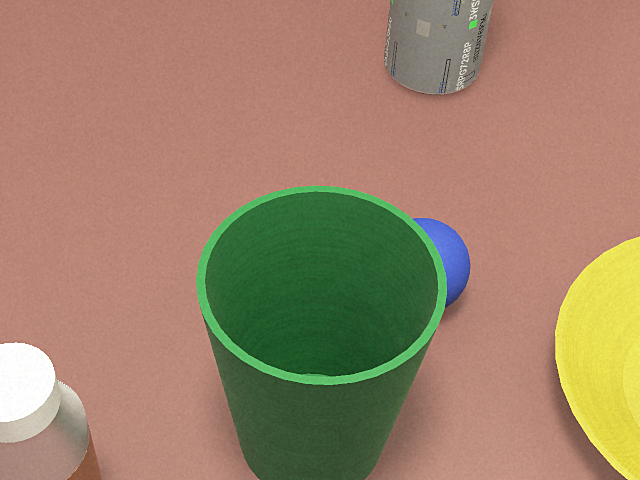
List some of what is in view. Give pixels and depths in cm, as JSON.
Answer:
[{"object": "cup", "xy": [321, 318], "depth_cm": 43.6}]

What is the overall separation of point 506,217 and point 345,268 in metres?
0.14

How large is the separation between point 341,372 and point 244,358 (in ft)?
0.39

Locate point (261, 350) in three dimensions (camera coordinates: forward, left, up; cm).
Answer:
(43.6, 2.4, -4.5)

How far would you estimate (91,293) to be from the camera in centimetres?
48.7

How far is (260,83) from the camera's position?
0.58m

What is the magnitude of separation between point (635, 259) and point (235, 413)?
0.670ft

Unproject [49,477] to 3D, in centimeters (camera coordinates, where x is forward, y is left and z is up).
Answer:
(35.8, 9.0, -7.9)

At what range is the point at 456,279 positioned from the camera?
1.516ft

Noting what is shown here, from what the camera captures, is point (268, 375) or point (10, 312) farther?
point (10, 312)

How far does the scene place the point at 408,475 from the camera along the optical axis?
1.428ft

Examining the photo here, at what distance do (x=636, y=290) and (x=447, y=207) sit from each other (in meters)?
0.10

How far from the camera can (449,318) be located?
0.49 meters

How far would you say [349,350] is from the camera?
1.455 ft

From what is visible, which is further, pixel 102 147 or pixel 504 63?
pixel 504 63

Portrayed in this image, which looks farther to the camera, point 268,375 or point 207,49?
point 207,49

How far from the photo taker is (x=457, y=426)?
45.1 cm

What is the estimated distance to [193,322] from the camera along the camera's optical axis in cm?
47.9
